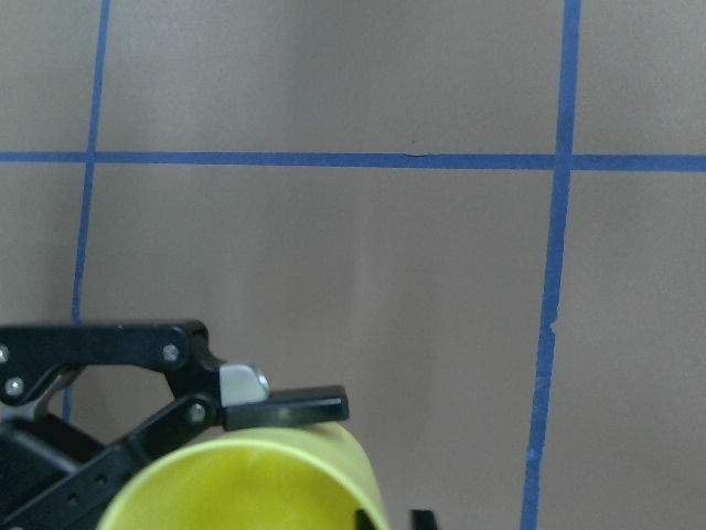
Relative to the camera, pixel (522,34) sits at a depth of 33cm.
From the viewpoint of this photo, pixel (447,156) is 35cm away.
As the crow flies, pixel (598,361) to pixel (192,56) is 39cm.
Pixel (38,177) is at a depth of 48cm.
